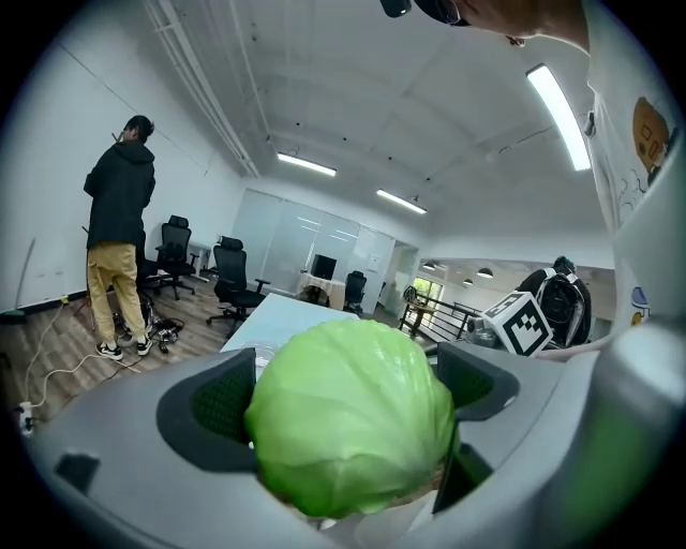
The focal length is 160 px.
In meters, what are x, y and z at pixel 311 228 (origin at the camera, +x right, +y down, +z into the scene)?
(-0.874, -1.089, 4.068)

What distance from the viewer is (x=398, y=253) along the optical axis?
209.72 inches

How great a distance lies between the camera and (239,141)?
214.0 cm

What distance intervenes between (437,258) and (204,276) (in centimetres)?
573.4

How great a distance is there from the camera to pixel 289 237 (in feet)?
13.015

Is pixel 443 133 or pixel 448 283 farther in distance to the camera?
pixel 448 283

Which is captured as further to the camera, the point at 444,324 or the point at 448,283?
the point at 448,283

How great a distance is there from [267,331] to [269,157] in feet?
15.012

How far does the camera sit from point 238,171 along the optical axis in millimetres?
3146

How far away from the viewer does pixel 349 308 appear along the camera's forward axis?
13.913 feet

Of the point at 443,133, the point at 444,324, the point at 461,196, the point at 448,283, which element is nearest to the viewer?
the point at 443,133

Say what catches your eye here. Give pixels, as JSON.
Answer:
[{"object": "cabbage", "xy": [353, 413]}]

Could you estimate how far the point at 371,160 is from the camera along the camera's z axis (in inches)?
129.34

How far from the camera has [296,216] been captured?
3947mm

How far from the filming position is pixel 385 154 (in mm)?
3009

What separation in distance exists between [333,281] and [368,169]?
2.871 metres

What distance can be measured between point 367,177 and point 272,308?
4.146 meters

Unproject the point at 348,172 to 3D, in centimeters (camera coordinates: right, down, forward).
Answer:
(9.9, -260.6, 387.2)
